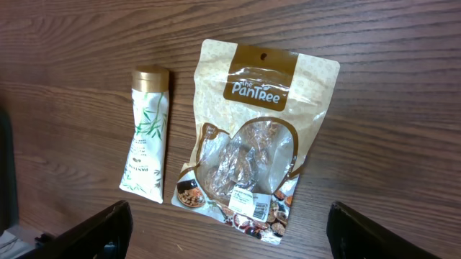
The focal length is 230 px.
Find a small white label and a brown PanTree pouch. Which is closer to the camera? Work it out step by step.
Small white label: pixel (248, 203), depth ≈ 28.4 cm
Brown PanTree pouch: pixel (264, 87), depth ≈ 25.7 cm
Compare the depths: 25.7 < 28.4
Closer: brown PanTree pouch
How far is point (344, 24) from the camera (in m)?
0.23
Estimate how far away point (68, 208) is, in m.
0.51
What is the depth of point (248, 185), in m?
0.28
